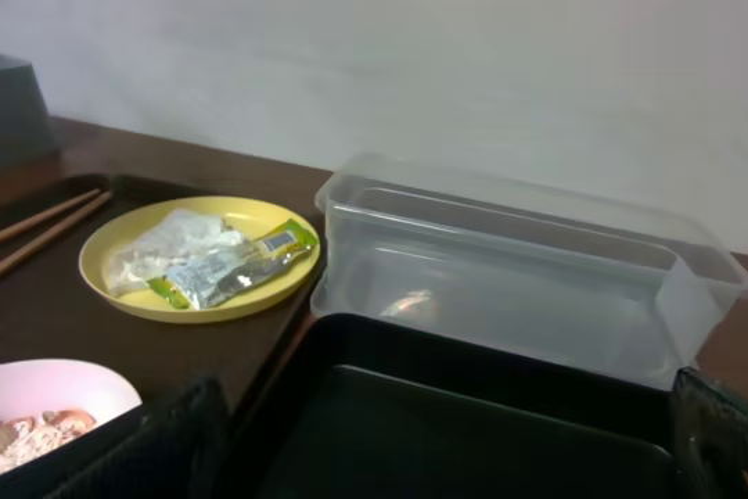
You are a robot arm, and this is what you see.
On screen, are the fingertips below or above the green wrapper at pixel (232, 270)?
below

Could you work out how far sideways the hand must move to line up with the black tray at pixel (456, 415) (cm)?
right: 1.2 centimeters

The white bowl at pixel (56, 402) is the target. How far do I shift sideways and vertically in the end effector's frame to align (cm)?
left: 19.9 centimeters; down: 9.8 centimeters

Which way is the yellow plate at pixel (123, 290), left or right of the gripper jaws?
left

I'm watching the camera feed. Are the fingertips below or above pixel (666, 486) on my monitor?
above

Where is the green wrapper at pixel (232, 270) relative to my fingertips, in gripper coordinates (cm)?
left: 16.3 centimeters; down: 9.2 centimeters; forward: 24.0 centimeters

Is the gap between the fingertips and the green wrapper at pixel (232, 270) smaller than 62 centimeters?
yes

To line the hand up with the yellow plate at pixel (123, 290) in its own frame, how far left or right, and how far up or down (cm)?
left: 23.7 centimeters; down: 9.6 centimeters

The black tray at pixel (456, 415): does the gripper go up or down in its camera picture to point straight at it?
down

